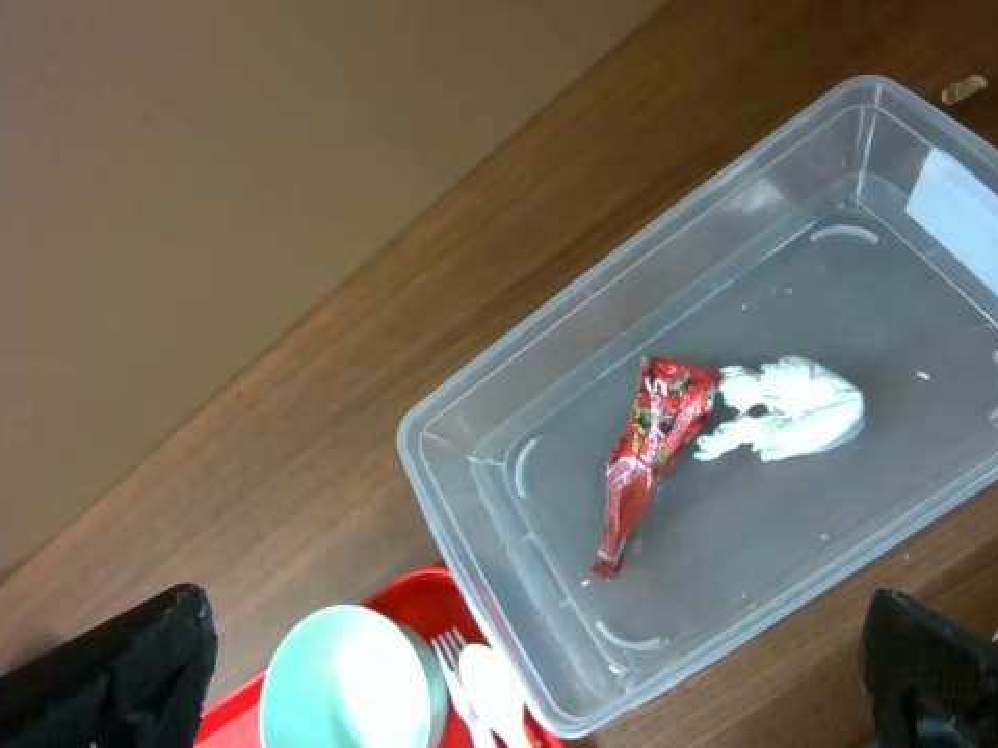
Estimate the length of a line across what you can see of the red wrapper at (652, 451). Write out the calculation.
Real size ≈ 13.5 cm
Edge pixels: (607, 578), (685, 363)
Size in pixels = √((685 - 607)² + (578 - 363)²) = 229 px
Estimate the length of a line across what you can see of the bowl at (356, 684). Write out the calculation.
Real size ≈ 11.0 cm
Edge pixels: (267, 676), (441, 676)
Size in pixels = 441 - 267 = 174 px
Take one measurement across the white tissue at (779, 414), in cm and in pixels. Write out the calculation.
Real size ≈ 5.4 cm
Edge pixels: (779, 360), (779, 458)
Size in pixels = 458 - 360 = 98 px
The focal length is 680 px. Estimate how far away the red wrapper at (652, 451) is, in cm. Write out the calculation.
Depth = focal length · real size / size in pixels = 680 · 13.5 / 229 = 40.1 cm
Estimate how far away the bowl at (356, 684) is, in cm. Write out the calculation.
Depth = focal length · real size / size in pixels = 680 · 11.0 / 174 = 43.0 cm
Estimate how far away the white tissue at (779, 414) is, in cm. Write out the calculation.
Depth = focal length · real size / size in pixels = 680 · 5.4 / 98 = 37.5 cm
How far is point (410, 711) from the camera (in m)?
0.42
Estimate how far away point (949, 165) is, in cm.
32.3
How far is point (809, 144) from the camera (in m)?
0.35
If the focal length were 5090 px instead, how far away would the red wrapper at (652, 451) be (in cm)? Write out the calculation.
Depth = focal length · real size / size in pixels = 5090 · 13.5 / 229 = 300.1 cm
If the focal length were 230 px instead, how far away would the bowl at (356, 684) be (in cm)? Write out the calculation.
Depth = focal length · real size / size in pixels = 230 · 11.0 / 174 = 14.5 cm
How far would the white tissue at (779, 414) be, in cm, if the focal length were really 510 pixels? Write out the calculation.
Depth = focal length · real size / size in pixels = 510 · 5.4 / 98 = 28.1 cm
